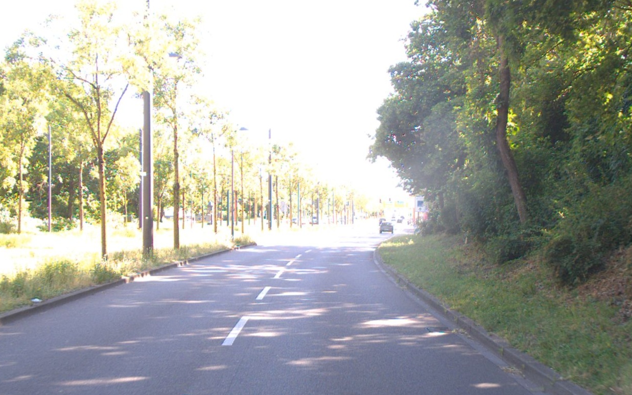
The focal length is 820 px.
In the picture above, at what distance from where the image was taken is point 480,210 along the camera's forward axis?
67.2ft

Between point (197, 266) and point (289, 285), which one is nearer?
point (289, 285)

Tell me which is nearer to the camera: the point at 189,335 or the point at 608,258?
the point at 189,335

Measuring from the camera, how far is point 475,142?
746 inches

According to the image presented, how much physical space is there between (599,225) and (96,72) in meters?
12.4

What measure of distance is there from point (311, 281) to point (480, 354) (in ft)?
36.5

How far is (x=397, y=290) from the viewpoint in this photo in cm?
1864

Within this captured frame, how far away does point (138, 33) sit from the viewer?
21443mm

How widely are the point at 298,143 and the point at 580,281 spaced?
58853mm

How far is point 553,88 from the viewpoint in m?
24.8

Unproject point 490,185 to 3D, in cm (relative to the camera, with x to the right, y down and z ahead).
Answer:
(454, -30, 2137)

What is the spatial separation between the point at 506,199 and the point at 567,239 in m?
6.91

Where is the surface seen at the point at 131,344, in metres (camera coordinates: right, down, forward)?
(-2.29, 1.74, 10.21)

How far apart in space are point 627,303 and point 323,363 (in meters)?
4.25

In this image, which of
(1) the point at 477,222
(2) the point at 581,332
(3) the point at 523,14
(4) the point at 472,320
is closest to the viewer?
(2) the point at 581,332

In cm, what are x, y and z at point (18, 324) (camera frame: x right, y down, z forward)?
(-427, 174, 1185)

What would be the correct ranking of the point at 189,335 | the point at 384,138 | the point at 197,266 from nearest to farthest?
the point at 189,335 → the point at 197,266 → the point at 384,138

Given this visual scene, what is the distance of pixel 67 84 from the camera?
2133 centimetres

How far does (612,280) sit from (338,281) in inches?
374

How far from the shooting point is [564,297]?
1275 cm

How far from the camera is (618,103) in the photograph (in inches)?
668

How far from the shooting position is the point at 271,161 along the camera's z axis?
204ft

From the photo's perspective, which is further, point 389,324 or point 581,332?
point 389,324
